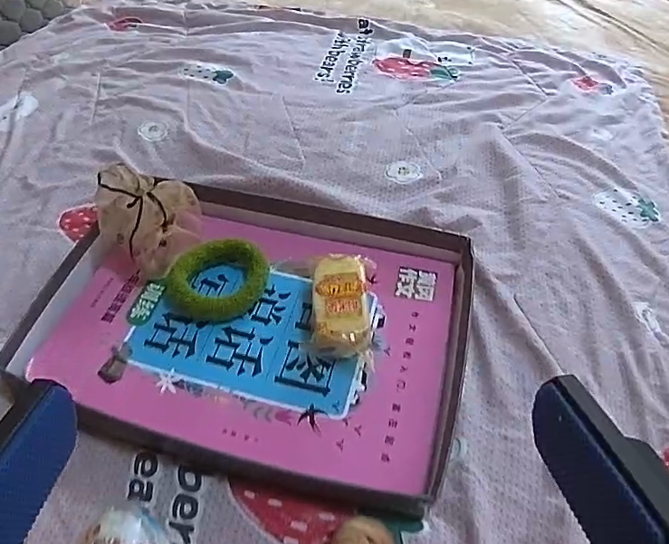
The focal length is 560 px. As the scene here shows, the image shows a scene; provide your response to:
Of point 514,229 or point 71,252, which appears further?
point 514,229

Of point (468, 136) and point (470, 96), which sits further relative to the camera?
point (470, 96)

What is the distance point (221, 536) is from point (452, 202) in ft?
1.16

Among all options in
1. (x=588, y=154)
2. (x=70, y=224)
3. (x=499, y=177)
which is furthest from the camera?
(x=588, y=154)

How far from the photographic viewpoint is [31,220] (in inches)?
18.46

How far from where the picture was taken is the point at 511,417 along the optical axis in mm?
361

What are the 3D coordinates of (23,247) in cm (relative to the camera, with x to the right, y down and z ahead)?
(-27.9, -1.7, 44.6)

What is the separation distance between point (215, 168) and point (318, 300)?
0.20 m

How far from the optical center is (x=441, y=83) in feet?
2.24

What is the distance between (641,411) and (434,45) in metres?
0.61

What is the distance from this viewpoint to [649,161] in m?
0.58

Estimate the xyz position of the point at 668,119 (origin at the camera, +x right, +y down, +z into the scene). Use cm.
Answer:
(50.1, -21.5, 69.7)

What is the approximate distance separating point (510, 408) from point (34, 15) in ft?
3.33

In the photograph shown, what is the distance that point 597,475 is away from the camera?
3.41 inches

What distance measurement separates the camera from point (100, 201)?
417 millimetres

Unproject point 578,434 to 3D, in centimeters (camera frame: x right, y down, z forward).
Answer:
(4.6, 3.1, 9.5)

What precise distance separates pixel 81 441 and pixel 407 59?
637 mm

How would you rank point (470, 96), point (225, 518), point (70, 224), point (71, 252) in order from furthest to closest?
1. point (470, 96)
2. point (70, 224)
3. point (71, 252)
4. point (225, 518)

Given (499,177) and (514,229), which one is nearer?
(514,229)

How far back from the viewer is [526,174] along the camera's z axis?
0.53 m

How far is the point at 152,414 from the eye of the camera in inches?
13.72

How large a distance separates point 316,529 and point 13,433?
25.3cm

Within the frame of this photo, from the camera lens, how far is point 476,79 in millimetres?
704
